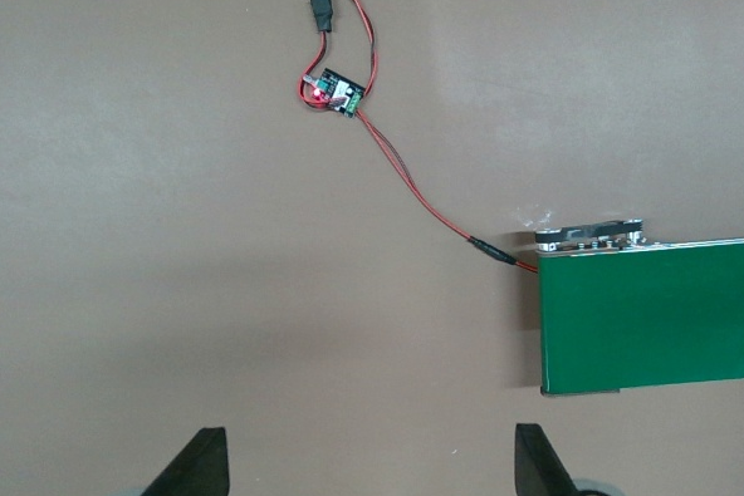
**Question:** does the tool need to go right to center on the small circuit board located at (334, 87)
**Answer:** no

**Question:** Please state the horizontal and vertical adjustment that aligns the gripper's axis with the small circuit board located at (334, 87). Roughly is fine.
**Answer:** left 3 inches, up 8 inches

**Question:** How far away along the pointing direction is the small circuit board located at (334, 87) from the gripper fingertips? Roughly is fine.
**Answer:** 15 inches

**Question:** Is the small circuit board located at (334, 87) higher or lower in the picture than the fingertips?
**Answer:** higher

